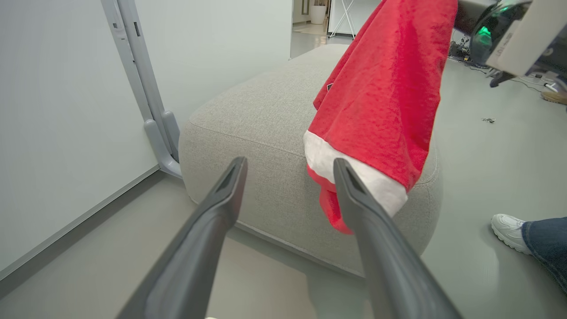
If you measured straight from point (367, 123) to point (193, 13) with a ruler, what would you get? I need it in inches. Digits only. 29.8
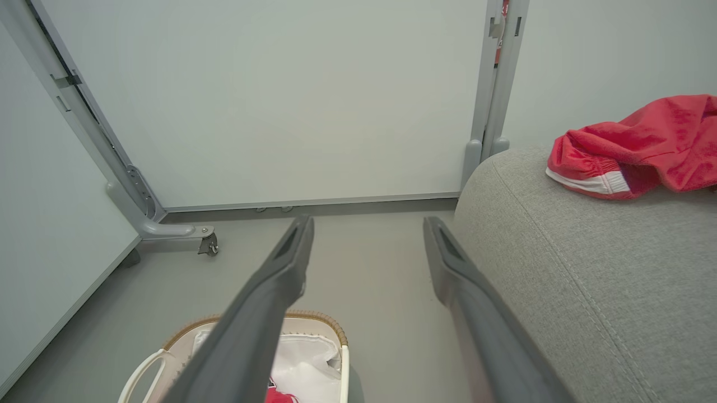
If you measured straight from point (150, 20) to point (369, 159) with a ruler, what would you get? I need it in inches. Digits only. 22.9
